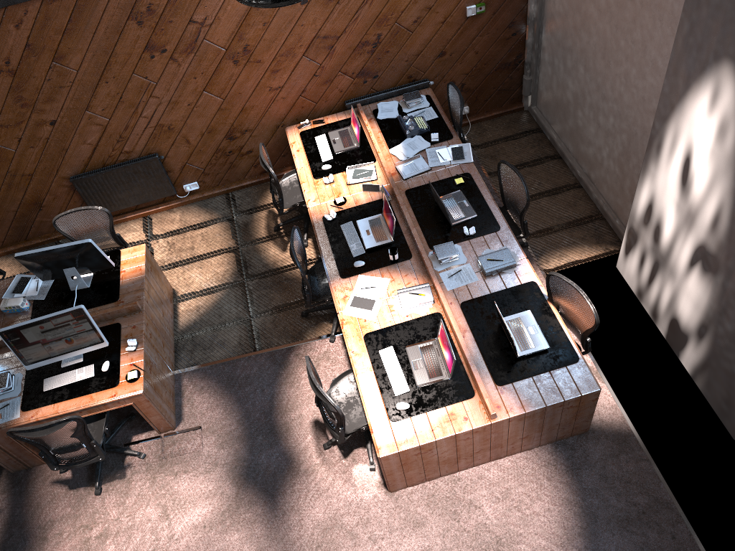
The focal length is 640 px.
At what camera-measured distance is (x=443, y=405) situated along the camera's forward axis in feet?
15.8

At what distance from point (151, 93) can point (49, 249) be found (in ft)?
6.61

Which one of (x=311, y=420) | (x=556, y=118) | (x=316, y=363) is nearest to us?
(x=311, y=420)

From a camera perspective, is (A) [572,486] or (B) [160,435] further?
(B) [160,435]

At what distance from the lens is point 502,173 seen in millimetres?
6071

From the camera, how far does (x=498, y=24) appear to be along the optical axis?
23.2ft

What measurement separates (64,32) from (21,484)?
165 inches

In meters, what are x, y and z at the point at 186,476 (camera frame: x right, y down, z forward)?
(-1.58, 1.75, 5.56)

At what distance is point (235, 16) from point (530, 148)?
3619 mm

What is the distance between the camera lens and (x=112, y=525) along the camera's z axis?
537 centimetres

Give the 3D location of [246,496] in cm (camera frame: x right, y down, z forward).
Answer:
(-102, 186, 537)

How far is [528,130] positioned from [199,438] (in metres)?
5.16

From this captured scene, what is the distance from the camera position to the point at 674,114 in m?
4.53

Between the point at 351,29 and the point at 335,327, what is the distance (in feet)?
10.3

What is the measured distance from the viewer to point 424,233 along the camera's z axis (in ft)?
19.5

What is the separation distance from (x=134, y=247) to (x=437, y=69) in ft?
12.7

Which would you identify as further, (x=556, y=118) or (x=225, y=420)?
(x=556, y=118)

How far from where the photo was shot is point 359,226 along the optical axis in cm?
605

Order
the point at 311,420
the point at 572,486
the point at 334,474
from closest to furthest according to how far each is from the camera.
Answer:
the point at 572,486, the point at 334,474, the point at 311,420

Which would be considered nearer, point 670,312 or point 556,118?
point 670,312

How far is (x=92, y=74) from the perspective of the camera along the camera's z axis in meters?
6.35

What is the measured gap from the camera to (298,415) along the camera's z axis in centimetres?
577

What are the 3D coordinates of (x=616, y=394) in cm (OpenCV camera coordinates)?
(215, 103, 549)
